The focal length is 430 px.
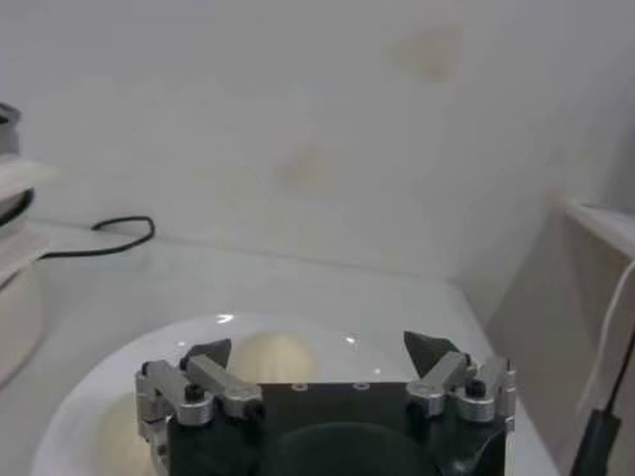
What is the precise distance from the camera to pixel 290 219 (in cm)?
65.3

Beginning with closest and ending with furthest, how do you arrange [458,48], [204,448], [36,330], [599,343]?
[204,448] < [36,330] < [458,48] < [599,343]

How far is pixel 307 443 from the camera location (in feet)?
0.431

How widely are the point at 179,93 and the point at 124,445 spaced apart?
0.453m

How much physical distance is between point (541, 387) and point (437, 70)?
56.6cm

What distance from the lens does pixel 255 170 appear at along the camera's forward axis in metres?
0.626

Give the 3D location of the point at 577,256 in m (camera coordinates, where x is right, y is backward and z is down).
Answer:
(0.401, -0.671, 0.029)

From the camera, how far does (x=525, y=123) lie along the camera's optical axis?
0.603 metres

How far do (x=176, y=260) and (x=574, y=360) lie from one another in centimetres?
68.2

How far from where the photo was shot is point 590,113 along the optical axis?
1.960 ft

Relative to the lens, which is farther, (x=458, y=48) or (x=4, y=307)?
(x=458, y=48)

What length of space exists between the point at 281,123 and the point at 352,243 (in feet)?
0.689

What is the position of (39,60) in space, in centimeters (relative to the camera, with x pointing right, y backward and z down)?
(-38.5, -57.3, -24.6)

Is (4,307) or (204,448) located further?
(4,307)

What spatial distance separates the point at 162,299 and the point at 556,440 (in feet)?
2.321

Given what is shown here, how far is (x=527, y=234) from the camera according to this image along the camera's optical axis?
0.660 meters

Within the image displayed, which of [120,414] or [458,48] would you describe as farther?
[458,48]

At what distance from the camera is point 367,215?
0.650 metres

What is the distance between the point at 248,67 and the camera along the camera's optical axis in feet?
1.897

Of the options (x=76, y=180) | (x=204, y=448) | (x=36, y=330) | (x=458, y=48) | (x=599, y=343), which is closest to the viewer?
(x=204, y=448)

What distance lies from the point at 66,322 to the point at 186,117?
1.034 ft

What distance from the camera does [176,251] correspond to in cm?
66.5

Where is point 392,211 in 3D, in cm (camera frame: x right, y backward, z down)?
(11.2, -64.9, -4.0)
